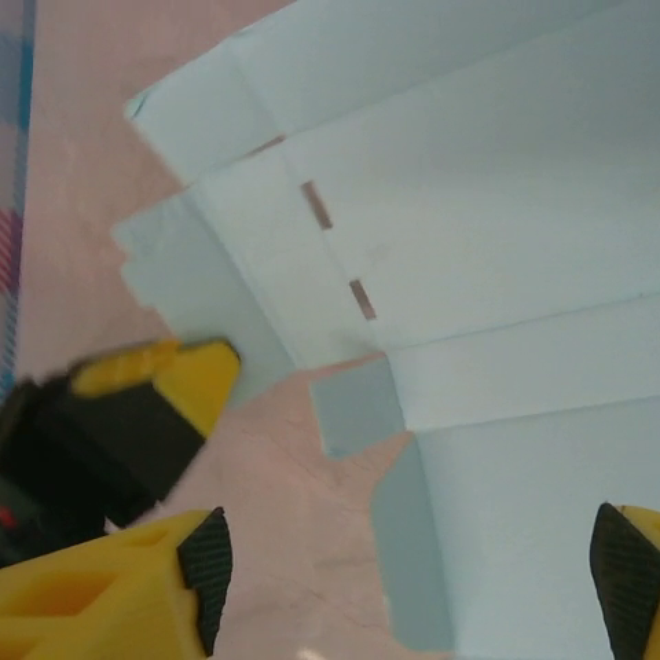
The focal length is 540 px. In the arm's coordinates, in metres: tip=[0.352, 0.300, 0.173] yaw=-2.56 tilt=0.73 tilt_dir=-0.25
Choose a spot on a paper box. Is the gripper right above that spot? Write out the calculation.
Paper box: at (546, 275)
Where the gripper would land: (605, 430)
Gap right in the picture ~ -0.015 m
Gap up in the picture ~ 0.065 m
Picture right, in the arm's axes = (cos(yaw), sin(yaw)) = (cos(-2.56), sin(-2.56)) = (-0.836, -0.549)
Picture up, in the arm's axes = (-sin(yaw), cos(yaw)) = (0.549, -0.836)
Move = gap right * picture right + gap up * picture up = -0.015 * (-0.836, -0.549) + 0.065 * (0.549, -0.836) = (0.048, -0.046) m
New position = tip + move = (0.352, 0.300) + (0.048, -0.046) = (0.400, 0.254) m
Length of the move = sqrt(0.048**2 + (-0.046)**2) = 0.066 m
Lined up (within 0.02 m)? 0.066 >= 0.02, so no
